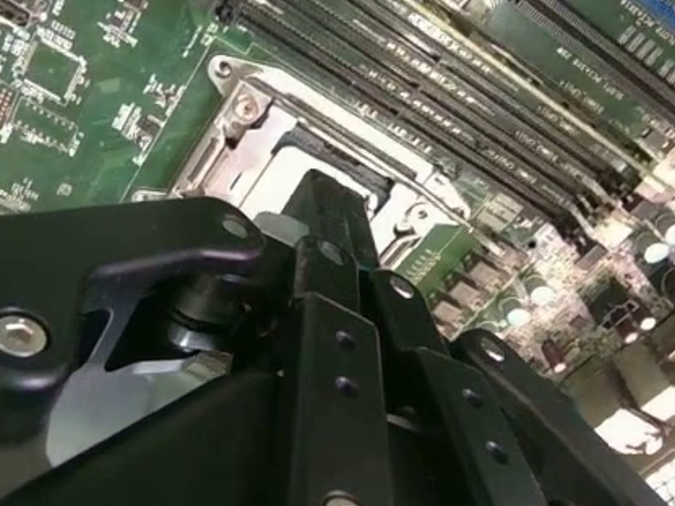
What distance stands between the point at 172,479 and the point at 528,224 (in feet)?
0.637

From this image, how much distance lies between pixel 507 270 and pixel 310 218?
0.408 feet

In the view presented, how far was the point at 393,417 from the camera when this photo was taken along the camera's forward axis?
9.7cm

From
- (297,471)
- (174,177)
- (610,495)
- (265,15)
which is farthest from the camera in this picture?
(174,177)

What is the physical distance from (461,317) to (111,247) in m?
0.189

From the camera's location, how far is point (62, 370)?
0.221 feet

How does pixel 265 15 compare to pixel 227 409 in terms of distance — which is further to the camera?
pixel 265 15

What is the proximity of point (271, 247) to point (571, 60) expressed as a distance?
13.3 cm

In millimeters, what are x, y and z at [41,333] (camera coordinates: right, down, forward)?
(-33, 9, 69)

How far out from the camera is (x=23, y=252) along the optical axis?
0.078m

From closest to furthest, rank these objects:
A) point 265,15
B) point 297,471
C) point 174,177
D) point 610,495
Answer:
point 297,471 → point 610,495 → point 265,15 → point 174,177

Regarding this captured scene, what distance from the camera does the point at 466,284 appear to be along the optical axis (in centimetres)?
24.2

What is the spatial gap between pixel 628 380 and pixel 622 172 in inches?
3.50

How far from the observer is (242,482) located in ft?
0.231

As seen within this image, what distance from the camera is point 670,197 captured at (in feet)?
0.766

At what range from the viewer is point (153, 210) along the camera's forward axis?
10.1 centimetres

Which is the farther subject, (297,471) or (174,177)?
(174,177)

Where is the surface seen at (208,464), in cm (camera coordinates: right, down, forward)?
(-1.4, 2.3, 7.0)

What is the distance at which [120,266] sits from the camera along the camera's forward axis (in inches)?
3.41

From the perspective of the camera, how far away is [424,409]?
0.311ft

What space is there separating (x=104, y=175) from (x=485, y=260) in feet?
0.459

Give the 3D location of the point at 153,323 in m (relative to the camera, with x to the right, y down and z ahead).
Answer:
(-0.030, 0.012, 0.104)

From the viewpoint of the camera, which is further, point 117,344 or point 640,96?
point 640,96
